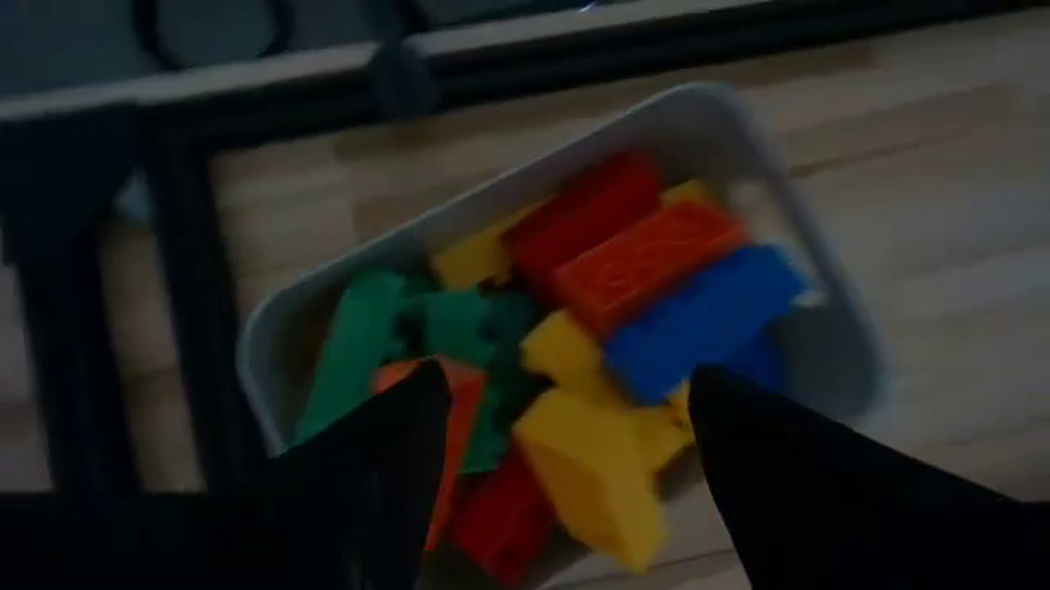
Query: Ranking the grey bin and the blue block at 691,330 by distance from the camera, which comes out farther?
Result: grey bin
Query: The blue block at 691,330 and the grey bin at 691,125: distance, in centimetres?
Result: 9
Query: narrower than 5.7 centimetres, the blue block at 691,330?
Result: yes
